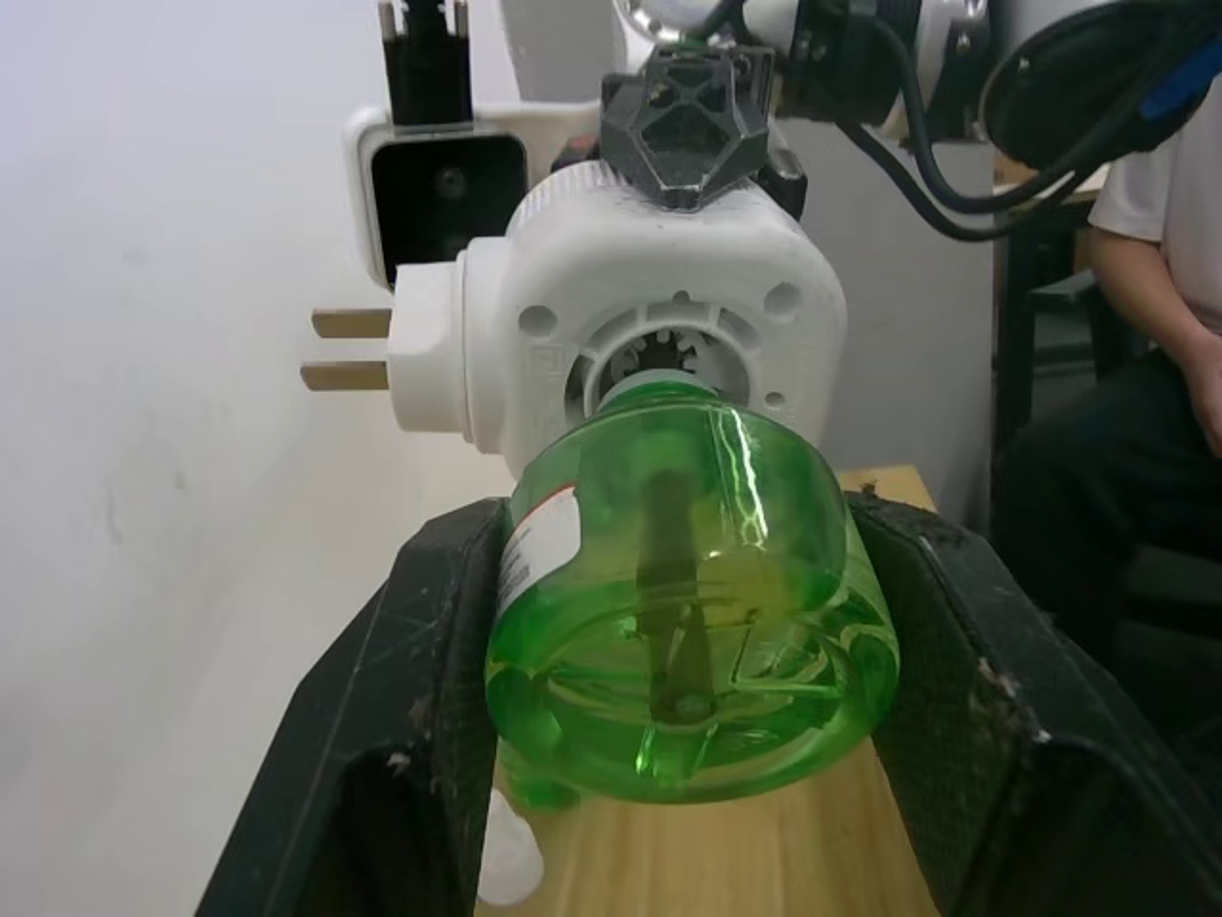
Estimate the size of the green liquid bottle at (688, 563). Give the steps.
Actual size ≈ 5.1 cm
Edges: (681, 375), (697, 801)
Size in the image = √((697 - 681)² + (801 - 375)²) = 426 px
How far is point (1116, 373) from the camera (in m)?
0.92
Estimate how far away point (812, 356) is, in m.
0.12
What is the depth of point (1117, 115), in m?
0.23
